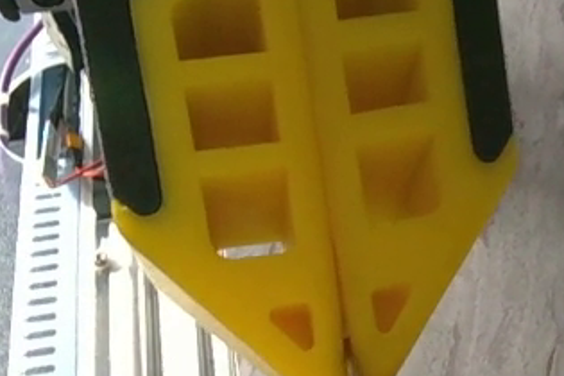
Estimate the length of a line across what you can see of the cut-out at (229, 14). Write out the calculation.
Actual span ~ 1.0 cm
Endpoints: (175, 21), (260, 11)
Span in the image = sqrt((260 - 175)**2 + (21 - 11)**2) = 86 px
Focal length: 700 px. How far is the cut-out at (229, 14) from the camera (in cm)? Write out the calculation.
Depth = focal length * actual span / span in the image = 700 * 1.0 / 86 = 8.1 cm
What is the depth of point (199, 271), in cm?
8.3
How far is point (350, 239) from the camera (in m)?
0.09
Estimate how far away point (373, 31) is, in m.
0.09
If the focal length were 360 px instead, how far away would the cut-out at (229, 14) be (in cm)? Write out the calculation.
Depth = focal length * actual span / span in the image = 360 * 1.0 / 86 = 4.2 cm
